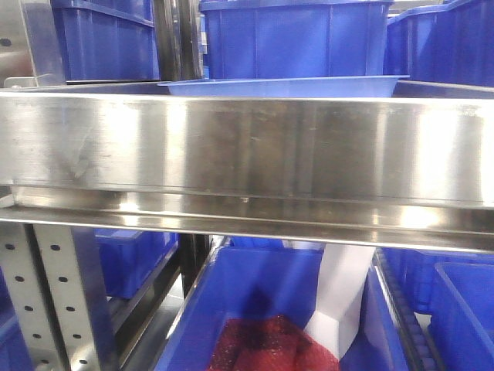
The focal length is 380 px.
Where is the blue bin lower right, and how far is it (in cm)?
(452, 288), 76.1 cm
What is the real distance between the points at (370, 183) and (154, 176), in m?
0.150
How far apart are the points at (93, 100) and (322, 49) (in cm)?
54.7
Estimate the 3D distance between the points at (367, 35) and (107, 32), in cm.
56.0
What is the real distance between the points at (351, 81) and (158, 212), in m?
0.299
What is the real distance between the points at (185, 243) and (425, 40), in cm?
90.8
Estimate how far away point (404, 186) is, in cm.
25.0
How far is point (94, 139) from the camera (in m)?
0.273
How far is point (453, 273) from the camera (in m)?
0.844
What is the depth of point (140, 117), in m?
0.262
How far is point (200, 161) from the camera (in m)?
0.267
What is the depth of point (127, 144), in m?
0.270
